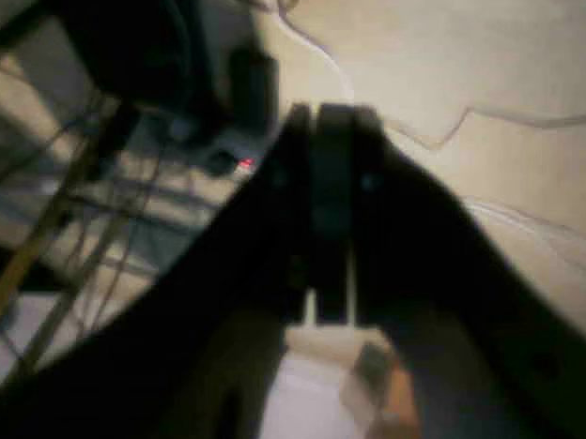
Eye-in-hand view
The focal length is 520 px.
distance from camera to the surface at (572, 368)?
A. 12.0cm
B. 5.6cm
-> B
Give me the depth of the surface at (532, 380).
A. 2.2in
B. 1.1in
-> A
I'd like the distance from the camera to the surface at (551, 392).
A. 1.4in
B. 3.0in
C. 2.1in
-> C
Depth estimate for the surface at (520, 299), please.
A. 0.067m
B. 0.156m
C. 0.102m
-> A
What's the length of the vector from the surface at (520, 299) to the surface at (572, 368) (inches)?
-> 0.5in
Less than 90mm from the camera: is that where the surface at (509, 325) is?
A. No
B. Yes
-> B
